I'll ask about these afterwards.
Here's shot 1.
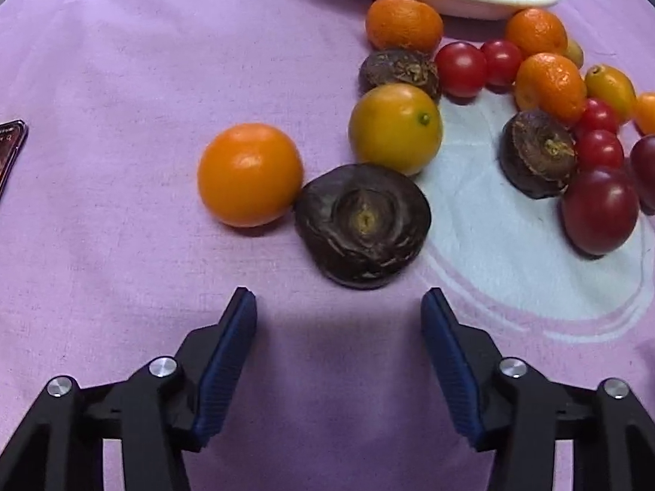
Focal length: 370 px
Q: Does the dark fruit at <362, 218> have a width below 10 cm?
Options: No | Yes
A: Yes
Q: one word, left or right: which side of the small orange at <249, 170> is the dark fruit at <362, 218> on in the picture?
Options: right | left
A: right
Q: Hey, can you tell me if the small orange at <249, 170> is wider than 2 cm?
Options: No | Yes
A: Yes
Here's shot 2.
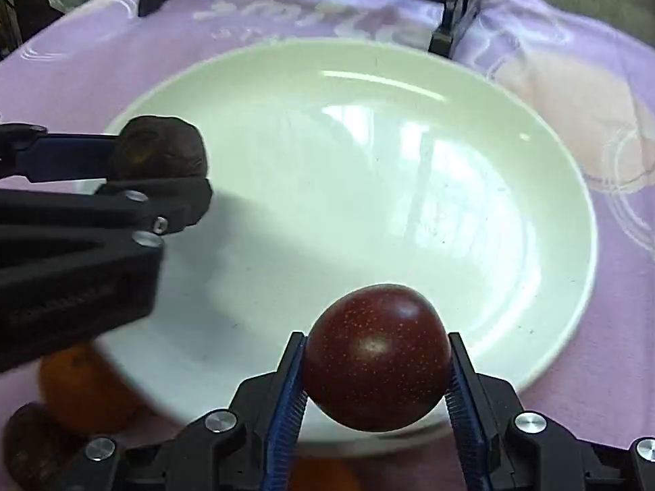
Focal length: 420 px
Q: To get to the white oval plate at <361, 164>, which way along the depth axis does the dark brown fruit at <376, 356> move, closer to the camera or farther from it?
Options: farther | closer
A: farther
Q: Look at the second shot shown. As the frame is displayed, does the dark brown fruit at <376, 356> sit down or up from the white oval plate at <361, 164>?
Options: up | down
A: down
